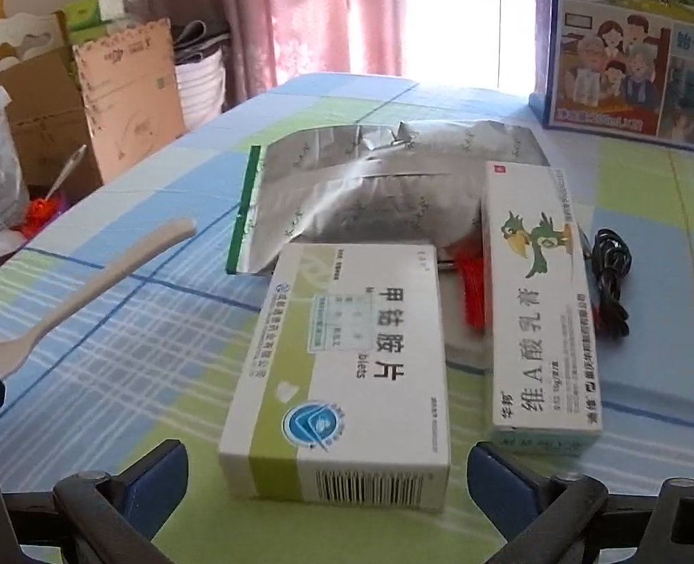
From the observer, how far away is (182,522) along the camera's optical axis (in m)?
0.152

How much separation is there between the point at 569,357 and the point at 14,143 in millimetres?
1185

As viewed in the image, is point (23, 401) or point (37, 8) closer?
point (23, 401)

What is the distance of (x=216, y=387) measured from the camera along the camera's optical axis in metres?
0.205

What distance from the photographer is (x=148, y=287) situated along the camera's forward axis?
0.266 meters

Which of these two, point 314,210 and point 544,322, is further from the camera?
point 314,210

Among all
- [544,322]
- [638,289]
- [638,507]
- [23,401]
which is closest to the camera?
[638,507]

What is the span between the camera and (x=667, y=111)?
40.8cm

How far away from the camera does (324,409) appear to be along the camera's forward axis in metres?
0.162

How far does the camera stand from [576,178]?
36.0 cm

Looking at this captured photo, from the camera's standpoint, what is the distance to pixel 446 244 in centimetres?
25.2

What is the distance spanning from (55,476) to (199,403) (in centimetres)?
6.6

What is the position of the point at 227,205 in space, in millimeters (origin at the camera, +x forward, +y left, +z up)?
(338, 79, 52)

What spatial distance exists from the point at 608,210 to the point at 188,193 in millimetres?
292

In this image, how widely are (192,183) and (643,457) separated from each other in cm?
33.9

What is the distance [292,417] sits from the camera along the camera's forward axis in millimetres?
159

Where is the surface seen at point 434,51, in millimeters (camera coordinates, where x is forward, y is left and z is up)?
(1394, -258, 674)

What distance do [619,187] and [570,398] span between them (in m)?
0.254

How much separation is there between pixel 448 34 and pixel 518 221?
1.413 metres

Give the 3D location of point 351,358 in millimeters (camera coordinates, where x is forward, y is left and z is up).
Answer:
(180, -2, -26)

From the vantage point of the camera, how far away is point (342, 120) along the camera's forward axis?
0.473 meters

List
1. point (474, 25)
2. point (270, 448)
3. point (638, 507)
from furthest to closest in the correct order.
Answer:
1. point (474, 25)
2. point (270, 448)
3. point (638, 507)
